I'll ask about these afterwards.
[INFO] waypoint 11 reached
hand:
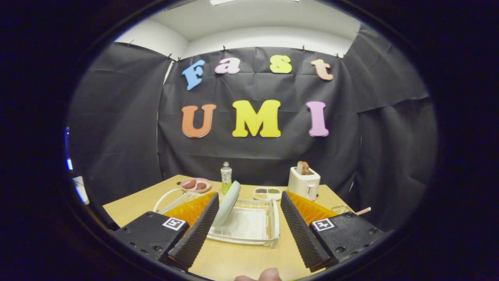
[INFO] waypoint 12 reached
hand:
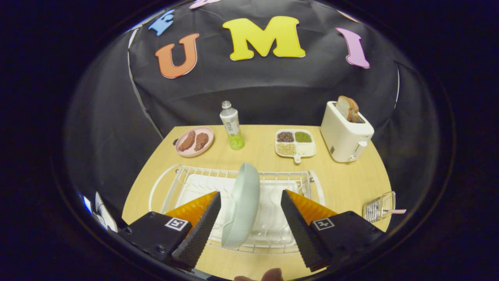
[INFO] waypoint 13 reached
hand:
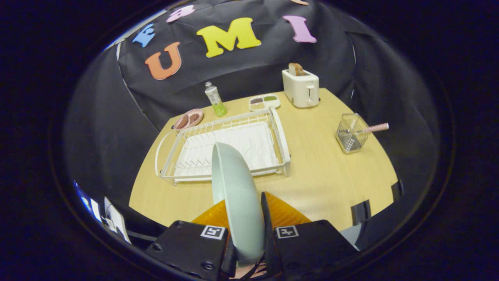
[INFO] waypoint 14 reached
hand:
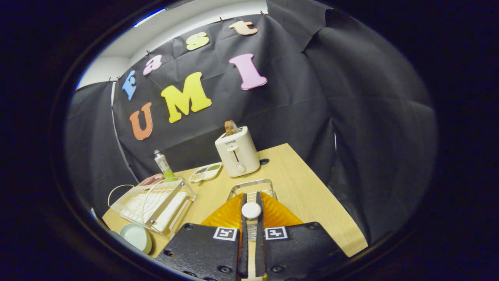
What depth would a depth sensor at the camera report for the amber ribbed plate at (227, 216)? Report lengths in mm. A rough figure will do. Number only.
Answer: 85
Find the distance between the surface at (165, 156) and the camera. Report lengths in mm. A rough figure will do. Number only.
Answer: 762
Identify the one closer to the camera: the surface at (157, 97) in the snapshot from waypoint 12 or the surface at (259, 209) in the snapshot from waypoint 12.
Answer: surface at (259, 209) in the snapshot from waypoint 12
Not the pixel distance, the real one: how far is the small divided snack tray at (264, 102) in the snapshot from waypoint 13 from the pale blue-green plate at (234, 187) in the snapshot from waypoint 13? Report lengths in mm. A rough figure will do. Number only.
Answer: 610
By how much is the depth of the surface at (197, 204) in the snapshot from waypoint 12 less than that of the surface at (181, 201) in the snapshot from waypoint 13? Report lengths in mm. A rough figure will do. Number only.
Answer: 207
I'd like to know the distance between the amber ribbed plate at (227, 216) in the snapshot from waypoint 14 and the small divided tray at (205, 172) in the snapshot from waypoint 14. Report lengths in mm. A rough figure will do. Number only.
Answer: 491
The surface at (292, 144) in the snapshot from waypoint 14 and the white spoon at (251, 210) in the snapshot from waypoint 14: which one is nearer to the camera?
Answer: white spoon at (251, 210) in the snapshot from waypoint 14
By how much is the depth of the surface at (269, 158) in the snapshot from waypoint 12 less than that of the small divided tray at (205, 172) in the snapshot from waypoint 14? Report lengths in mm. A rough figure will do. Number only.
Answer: 74
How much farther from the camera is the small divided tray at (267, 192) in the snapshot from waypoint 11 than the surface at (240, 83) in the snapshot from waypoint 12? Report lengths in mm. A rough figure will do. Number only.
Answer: 118
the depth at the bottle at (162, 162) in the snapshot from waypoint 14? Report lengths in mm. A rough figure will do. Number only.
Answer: 516
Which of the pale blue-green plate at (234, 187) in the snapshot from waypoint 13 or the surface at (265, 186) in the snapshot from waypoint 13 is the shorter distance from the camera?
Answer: pale blue-green plate at (234, 187) in the snapshot from waypoint 13
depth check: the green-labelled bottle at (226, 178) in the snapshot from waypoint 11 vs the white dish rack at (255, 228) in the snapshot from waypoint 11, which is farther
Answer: green-labelled bottle
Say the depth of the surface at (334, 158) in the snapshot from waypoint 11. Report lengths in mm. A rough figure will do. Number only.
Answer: 837
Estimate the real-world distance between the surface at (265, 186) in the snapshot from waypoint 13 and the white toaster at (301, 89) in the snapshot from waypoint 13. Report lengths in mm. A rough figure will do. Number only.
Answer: 431
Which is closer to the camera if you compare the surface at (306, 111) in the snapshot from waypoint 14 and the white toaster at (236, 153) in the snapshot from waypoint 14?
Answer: white toaster at (236, 153) in the snapshot from waypoint 14
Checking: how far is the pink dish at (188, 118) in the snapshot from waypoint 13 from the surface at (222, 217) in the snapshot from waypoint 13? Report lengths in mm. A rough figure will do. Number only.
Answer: 724
